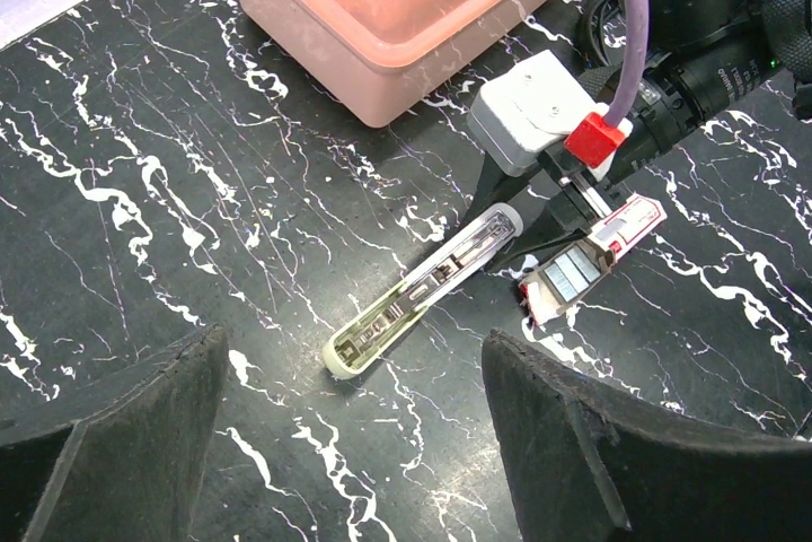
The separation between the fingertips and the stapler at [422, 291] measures 20.5 centimetres.
